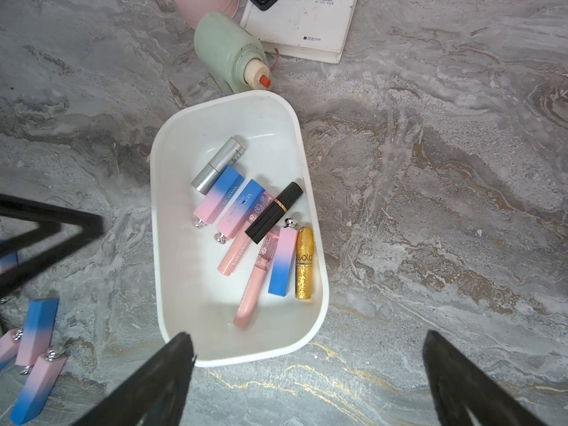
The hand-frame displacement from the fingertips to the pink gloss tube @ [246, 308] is 7.5 cm left, 12.6 cm down and 13.3 cm forward.
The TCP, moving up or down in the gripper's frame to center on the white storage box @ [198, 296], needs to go 12.1 cm down.
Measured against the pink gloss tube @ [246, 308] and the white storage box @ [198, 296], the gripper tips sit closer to the pink gloss tube.
